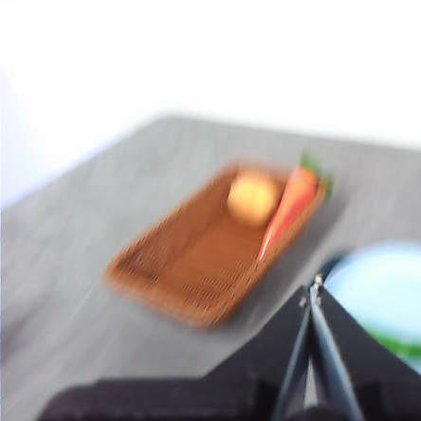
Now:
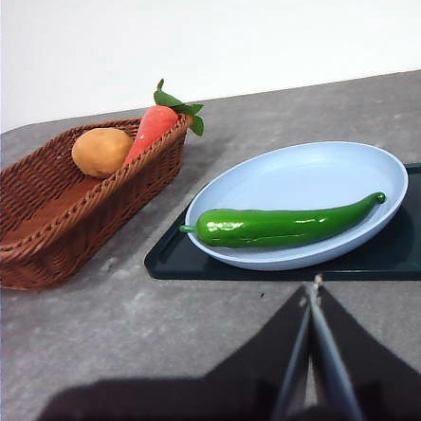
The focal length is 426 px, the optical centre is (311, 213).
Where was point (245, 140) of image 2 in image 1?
[362, 201]
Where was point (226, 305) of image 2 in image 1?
hidden
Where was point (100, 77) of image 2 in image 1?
[246, 92]
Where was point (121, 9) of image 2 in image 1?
[276, 45]
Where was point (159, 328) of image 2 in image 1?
hidden
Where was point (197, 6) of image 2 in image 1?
[344, 57]
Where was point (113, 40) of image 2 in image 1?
[263, 66]
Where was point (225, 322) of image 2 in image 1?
hidden
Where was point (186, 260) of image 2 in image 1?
hidden
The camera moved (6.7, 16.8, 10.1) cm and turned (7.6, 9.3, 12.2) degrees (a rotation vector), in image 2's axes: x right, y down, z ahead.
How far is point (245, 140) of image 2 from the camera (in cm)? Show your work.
In image 1: (362, 201)
Lens distortion: small
With the camera's turn undone = (362, 201) rotated by (-7.6, -9.3, -12.2) degrees = (295, 254)
Disparity in y = 254 − 140 = 114 px
Pixels from centre = 254 − 213 = 41 px
Depth = (focal length × move down − pixels from centre × move ahead) ÷ disparity = (426 × 16.8 − 41 × 10.1) ÷ 114 = (7156.8 − 414.1) ÷ 114 = 6742.7 ÷ 114 = 59.1 cm
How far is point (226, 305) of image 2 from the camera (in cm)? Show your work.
In image 1: hidden, so can't triangulate
Estimated depth ≈ 32.1 cm
